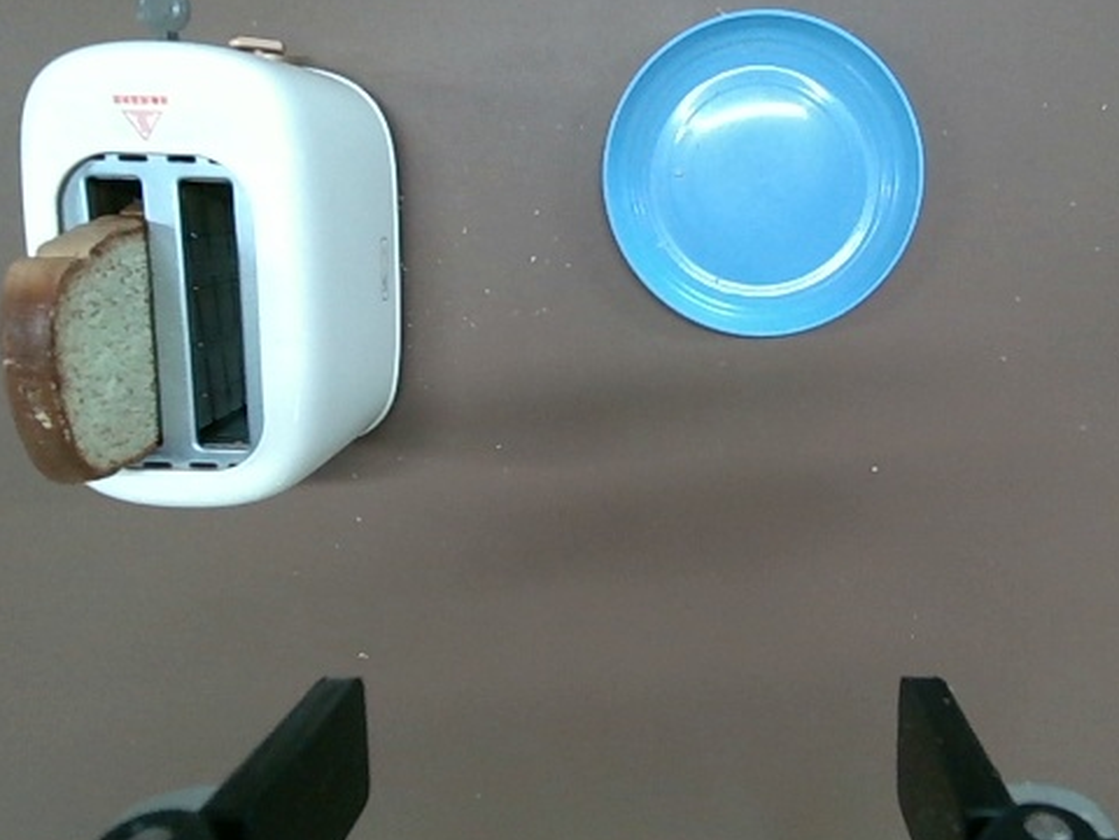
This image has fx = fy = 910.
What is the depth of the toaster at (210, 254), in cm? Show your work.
Physical size ≈ 21.8 cm
Edges: (206, 46), (217, 505)
Size in pixels = sqrt((217 - 206)^2 + (505 - 46)^2) = 459 px
Depth = focal length * physical size / size in pixels = 910 * 21.8 / 459 = 43.2 cm
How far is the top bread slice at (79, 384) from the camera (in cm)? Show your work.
Physical size ≈ 10.4 cm
Edges: (70, 232), (86, 479)
Size in pixels = sqrt((86 - 70)^2 + (479 - 232)^2) = 248 px
Depth = focal length * physical size / size in pixels = 910 * 10.4 / 248 = 38.2 cm
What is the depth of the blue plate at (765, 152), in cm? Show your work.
Physical size ≈ 19.7 cm
Edges: (763, 12), (763, 334)
Size in pixels = 334 - 12 = 322 px
Depth = focal length * physical size / size in pixels = 910 * 19.7 / 322 = 55.7 cm
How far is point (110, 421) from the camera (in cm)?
39.4
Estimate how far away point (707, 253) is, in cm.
58.3
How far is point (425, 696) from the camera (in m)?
0.643
